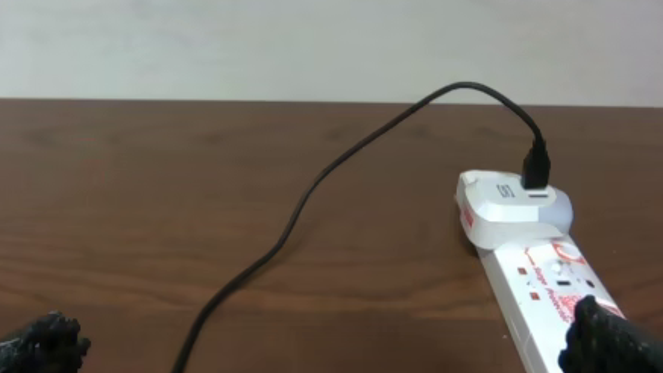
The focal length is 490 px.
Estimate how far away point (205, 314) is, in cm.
31.9
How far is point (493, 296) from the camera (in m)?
0.330
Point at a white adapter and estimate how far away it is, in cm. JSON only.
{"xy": [518, 220], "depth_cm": 32.8}
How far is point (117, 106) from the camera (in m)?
0.618
